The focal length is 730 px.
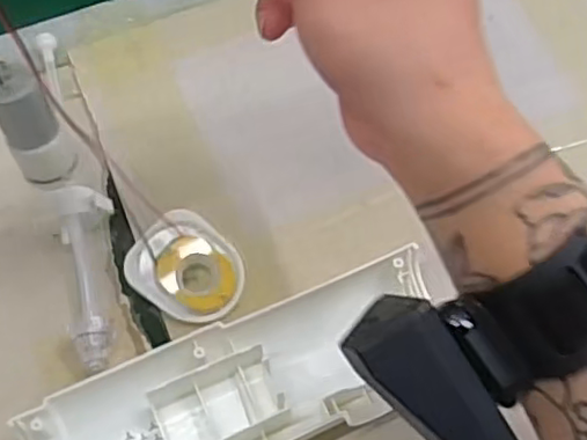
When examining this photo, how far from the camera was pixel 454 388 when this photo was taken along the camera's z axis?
24.1 centimetres

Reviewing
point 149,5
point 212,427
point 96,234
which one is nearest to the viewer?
point 212,427

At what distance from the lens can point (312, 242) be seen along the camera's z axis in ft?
1.288

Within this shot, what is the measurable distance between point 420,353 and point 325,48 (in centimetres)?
10.5

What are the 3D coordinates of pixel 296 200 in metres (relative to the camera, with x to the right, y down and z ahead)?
(0.002, -0.011, 0.409)

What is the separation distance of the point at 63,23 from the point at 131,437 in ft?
0.910

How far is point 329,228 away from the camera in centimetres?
39.6

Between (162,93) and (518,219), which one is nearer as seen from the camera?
(518,219)

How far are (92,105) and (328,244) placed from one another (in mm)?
170

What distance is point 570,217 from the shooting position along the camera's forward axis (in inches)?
9.01

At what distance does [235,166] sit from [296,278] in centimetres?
8.3

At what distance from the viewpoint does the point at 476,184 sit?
0.231 meters

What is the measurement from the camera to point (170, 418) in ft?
1.133

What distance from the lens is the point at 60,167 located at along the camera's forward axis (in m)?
0.339

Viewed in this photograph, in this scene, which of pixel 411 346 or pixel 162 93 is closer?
pixel 411 346

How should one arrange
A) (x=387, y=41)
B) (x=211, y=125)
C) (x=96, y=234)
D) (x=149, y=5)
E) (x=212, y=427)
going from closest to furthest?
(x=387, y=41), (x=212, y=427), (x=96, y=234), (x=211, y=125), (x=149, y=5)

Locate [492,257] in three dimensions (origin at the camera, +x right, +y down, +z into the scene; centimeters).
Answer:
(6.5, 1.2, 23.8)

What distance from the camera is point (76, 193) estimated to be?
1.245ft

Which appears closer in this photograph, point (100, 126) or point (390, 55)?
point (390, 55)

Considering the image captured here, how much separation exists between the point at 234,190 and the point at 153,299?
0.083 meters

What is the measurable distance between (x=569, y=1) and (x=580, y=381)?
12.75 inches

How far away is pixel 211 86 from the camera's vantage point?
44.5 cm

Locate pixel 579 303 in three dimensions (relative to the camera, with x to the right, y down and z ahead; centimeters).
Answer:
(8.8, 2.6, 22.4)
